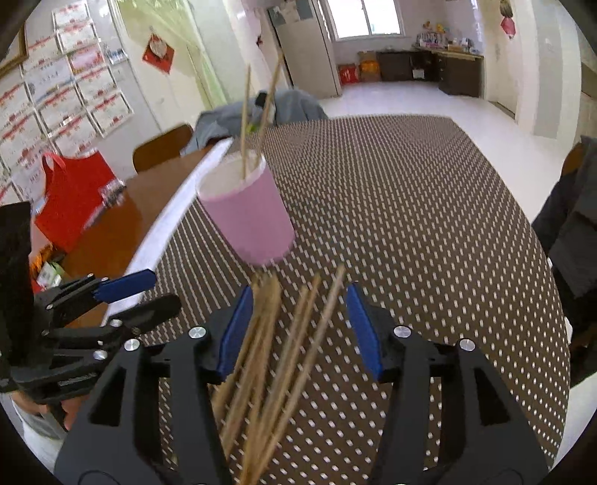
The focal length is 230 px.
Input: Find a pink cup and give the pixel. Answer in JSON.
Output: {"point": [250, 220]}
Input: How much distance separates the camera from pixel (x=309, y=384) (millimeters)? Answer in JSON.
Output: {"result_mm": 176}
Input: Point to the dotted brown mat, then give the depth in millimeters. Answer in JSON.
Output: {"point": [410, 209], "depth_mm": 280}
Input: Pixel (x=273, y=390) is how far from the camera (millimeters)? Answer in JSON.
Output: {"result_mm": 178}
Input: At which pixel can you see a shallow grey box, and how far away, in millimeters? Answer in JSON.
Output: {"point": null, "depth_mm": null}
